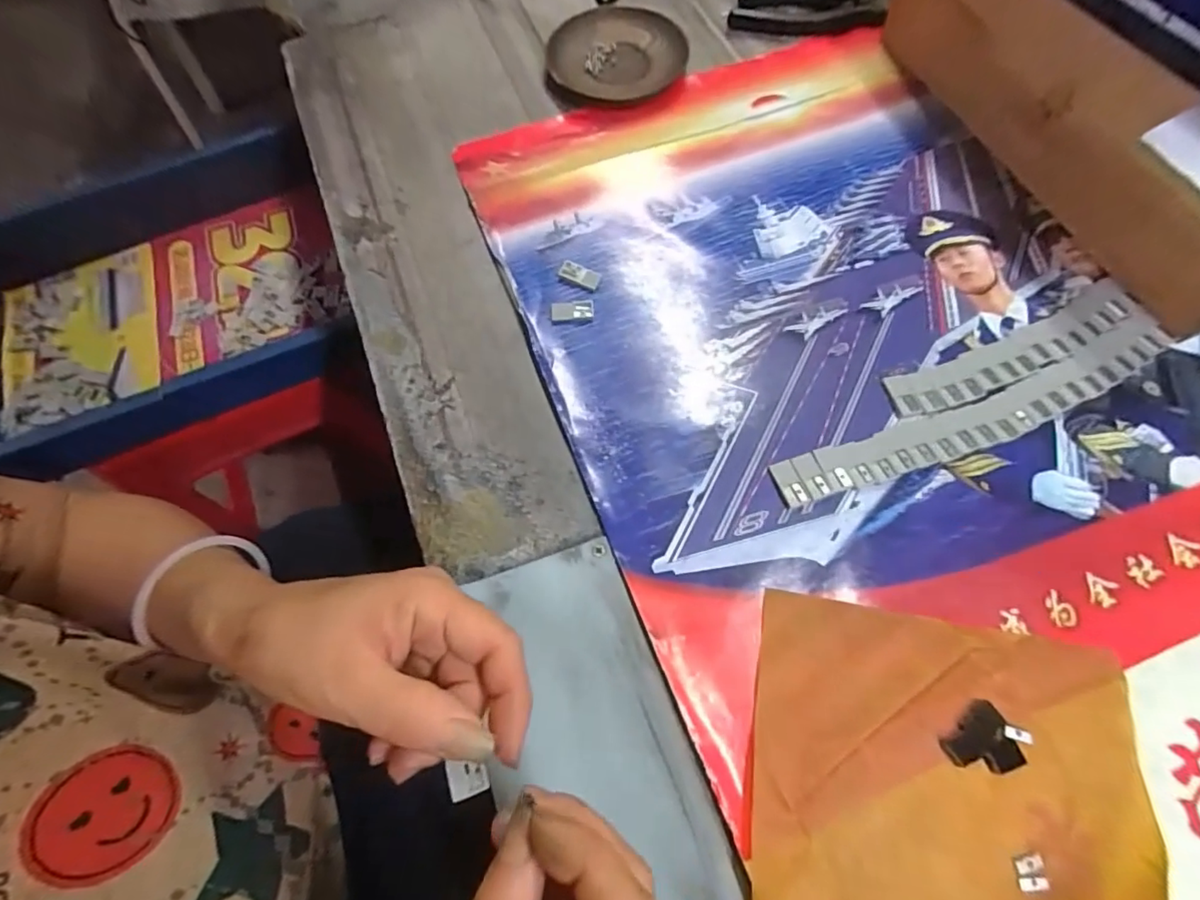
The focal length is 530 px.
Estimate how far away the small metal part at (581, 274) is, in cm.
37.2
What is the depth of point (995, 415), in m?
0.321
